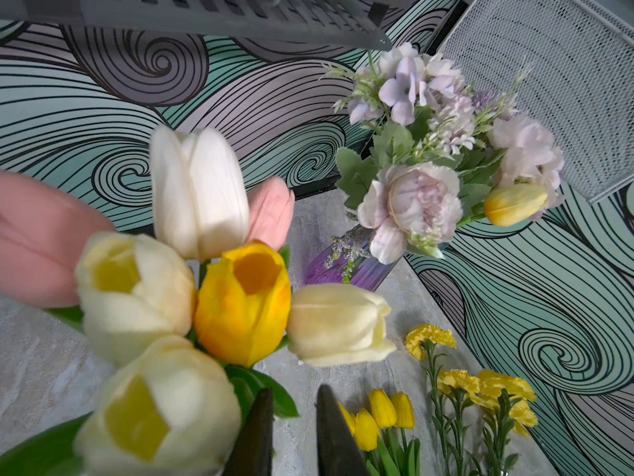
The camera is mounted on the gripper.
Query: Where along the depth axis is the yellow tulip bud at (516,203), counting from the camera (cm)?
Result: 24.9cm.
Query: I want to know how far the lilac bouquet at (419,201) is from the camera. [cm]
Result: Close to 17.3cm.
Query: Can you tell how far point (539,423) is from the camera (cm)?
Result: Estimated at 53.9cm.
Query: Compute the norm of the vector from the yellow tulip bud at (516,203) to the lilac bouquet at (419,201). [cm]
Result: The distance is about 13.2cm.
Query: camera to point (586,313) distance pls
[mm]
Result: Somewhere near 449mm.
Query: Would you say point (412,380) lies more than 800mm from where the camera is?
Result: Nope.
